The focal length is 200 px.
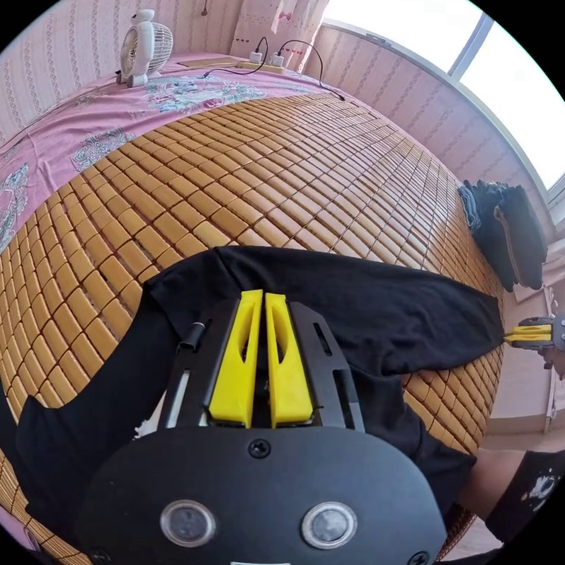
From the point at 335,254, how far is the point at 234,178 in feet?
0.580

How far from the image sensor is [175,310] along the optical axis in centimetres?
16.1

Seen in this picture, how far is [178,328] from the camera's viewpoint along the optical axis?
0.154 meters

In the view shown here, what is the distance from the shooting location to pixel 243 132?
0.319 meters

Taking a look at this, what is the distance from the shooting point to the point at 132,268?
0.178 metres

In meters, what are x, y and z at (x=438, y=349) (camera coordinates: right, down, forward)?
(0.221, 0.090, 0.222)

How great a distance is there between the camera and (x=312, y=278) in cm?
21.0

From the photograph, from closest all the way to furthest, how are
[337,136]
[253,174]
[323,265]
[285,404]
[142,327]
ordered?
[285,404] → [142,327] → [323,265] → [253,174] → [337,136]

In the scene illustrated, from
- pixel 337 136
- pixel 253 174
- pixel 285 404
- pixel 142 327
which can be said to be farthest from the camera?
pixel 337 136

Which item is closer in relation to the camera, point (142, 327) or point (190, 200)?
point (142, 327)

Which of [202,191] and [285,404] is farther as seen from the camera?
[202,191]

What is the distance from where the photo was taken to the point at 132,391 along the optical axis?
0.121m

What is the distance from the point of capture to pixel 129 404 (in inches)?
4.54

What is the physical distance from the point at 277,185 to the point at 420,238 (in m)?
0.271

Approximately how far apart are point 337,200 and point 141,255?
0.280m

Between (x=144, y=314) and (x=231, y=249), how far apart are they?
10.6cm

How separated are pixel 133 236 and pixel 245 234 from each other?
0.136 metres

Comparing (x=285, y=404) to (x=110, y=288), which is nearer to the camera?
(x=285, y=404)

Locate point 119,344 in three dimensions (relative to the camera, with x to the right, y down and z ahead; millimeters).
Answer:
(-143, 53, 133)

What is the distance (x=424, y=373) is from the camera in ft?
0.704

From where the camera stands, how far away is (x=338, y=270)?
0.727ft

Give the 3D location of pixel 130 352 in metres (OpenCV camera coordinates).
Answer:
(-0.129, 0.059, 0.133)

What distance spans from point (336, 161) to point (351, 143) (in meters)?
0.124
